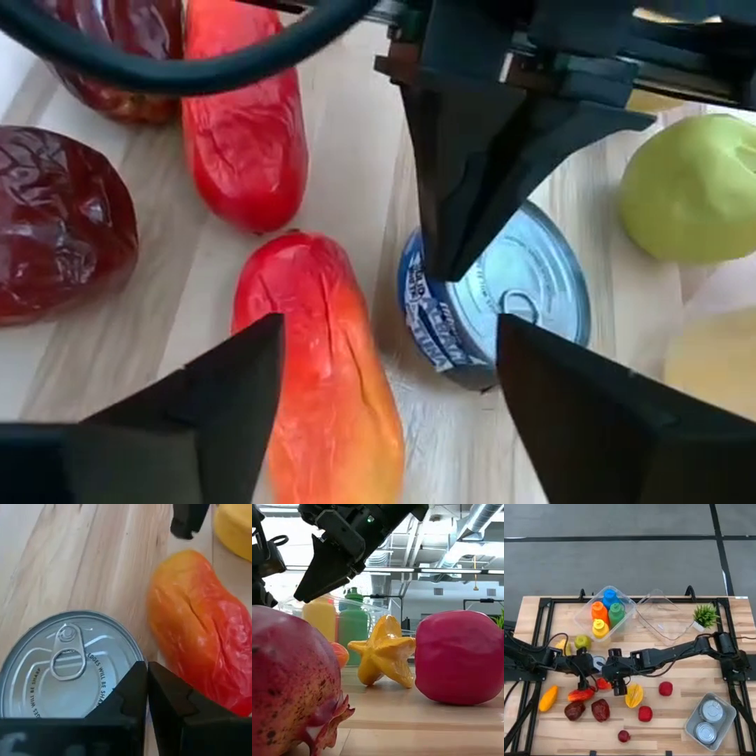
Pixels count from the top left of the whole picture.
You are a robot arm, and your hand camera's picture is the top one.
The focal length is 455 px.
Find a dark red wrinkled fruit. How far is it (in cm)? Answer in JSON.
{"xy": [13, 223], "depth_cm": 13.9}
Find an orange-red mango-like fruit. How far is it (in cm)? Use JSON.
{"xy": [318, 371], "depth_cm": 15.5}
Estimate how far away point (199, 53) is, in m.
0.188
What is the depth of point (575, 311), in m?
0.191
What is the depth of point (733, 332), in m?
0.199
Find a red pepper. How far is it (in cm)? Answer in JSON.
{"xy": [243, 119], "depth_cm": 18.2}
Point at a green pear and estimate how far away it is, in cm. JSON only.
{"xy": [703, 182], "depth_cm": 21.1}
